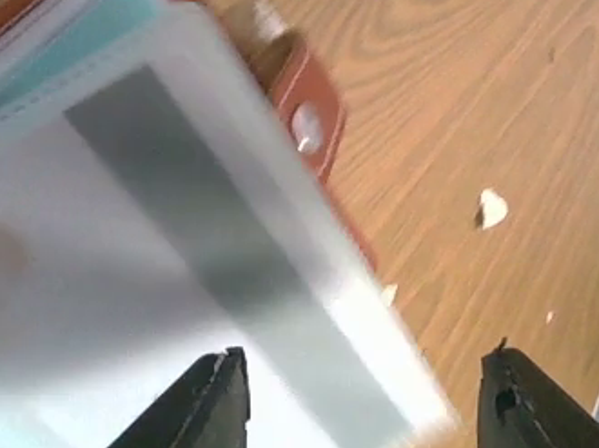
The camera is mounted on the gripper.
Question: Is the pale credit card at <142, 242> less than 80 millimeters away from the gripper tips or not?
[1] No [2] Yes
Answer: [2]

